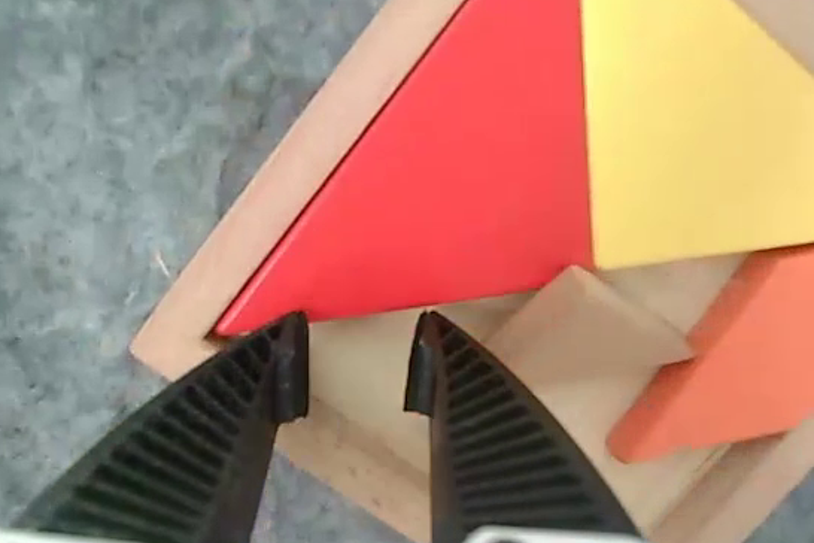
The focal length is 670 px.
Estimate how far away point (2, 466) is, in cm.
13.6
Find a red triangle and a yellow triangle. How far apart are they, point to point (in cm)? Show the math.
Red triangle: pixel (458, 202), depth ≈ 12.8 cm
Yellow triangle: pixel (699, 108), depth ≈ 12.7 cm
Offset across the image ≈ 4.9 cm
Depth offset = 12.8 - 12.7 = 0.1 cm
Straight-line distance = √(offset across the image² + depth offset²) = √(4.9² + 0.1²) = 4.9 cm
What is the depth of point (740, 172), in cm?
13.0
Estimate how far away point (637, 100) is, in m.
0.127
